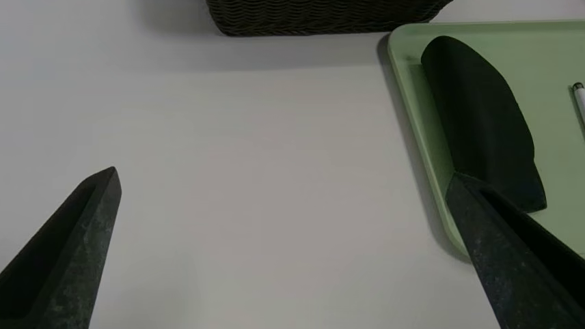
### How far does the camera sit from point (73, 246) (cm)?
8.5 centimeters.

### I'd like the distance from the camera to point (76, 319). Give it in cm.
8.3 centimeters.

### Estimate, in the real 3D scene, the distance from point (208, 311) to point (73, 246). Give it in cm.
24.0 centimeters.

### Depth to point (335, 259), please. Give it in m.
0.339 meters.

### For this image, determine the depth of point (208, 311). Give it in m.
0.307 meters.

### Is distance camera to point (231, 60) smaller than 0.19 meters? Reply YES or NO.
NO.

